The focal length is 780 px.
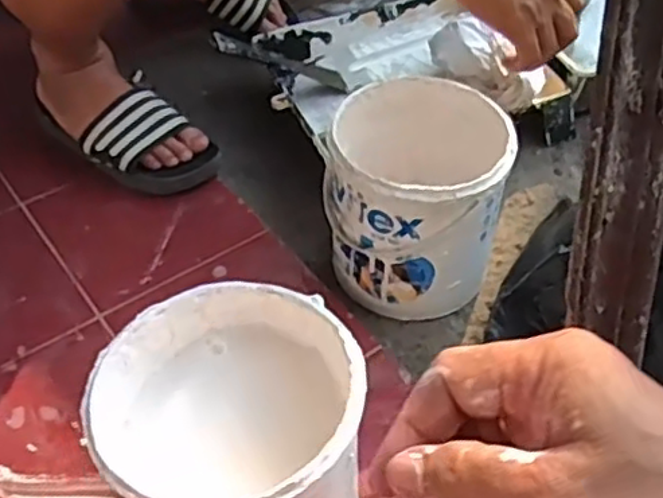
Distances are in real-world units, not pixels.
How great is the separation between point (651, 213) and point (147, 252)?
0.62 metres

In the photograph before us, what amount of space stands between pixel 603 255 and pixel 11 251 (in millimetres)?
690

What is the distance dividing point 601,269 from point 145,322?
0.35 meters

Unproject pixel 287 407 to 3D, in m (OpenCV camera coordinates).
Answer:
(-0.033, 0.119, 0.596)

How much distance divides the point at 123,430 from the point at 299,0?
78.3 cm

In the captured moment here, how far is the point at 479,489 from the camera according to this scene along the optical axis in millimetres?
226

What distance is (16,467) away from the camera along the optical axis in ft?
2.27

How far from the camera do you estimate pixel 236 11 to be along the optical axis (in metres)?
1.12

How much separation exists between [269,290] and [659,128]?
0.34 metres

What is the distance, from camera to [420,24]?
3.601ft

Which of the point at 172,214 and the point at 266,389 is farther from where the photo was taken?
the point at 172,214

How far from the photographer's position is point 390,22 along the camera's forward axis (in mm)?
1099

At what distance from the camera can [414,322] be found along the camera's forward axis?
82.2 centimetres

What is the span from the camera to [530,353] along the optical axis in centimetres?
24.4

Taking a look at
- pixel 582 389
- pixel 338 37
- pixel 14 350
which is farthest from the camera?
pixel 338 37

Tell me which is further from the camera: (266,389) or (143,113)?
(143,113)

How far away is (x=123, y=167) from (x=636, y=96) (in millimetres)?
693

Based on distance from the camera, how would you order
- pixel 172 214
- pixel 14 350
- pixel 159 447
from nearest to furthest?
pixel 159 447 → pixel 14 350 → pixel 172 214

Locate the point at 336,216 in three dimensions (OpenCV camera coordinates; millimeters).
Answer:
(6, -33, 781)

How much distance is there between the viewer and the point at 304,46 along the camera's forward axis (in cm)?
108.7

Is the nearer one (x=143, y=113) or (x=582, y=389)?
(x=582, y=389)

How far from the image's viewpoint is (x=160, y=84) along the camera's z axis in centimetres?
109.5

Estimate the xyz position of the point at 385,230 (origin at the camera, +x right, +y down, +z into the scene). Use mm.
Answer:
(52, -17, 742)
